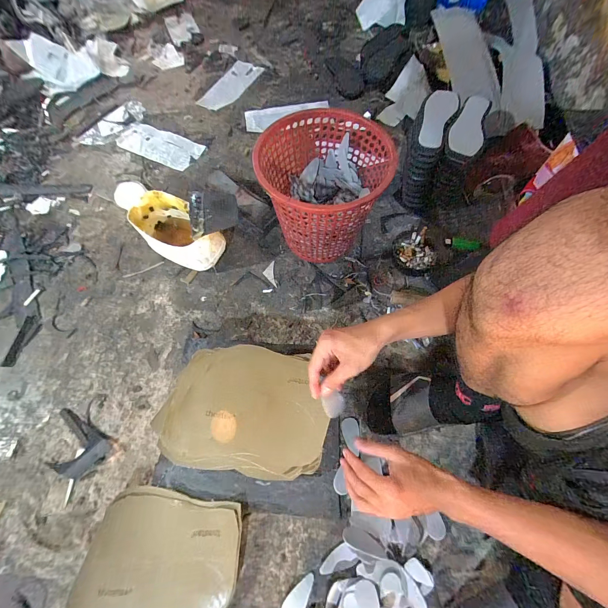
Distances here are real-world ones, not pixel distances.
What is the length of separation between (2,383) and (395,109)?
1.281 metres

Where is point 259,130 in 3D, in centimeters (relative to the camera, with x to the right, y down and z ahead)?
(-15.0, -58.3, 96.7)

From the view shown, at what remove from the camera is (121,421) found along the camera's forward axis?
59.5cm

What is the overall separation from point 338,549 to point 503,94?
1.163 meters

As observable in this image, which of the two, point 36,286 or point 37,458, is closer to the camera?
point 37,458

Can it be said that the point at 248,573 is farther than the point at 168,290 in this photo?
No

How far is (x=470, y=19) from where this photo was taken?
3.326ft

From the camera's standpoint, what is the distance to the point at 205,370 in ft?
1.729

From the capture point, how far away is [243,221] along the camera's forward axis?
0.739 m

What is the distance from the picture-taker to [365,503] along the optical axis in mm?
392

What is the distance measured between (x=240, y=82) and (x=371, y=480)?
4.369 feet

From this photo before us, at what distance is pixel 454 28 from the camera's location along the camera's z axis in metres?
0.993

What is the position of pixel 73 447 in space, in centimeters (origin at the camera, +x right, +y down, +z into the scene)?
(-46.4, 28.9, 57.8)

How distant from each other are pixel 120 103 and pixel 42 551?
1.296 meters

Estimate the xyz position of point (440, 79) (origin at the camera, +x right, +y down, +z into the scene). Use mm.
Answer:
(479, -786, 1009)

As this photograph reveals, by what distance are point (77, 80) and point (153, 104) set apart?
36.2 cm

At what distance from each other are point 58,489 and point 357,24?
5.353 ft

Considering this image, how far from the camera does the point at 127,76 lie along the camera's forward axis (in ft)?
3.725

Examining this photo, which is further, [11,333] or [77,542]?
[11,333]

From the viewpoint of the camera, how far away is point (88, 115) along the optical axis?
1.034m

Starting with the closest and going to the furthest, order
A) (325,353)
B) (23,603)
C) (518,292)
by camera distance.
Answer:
(518,292), (325,353), (23,603)

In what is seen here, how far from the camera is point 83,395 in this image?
612 millimetres

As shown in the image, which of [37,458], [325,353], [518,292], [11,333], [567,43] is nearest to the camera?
[518,292]
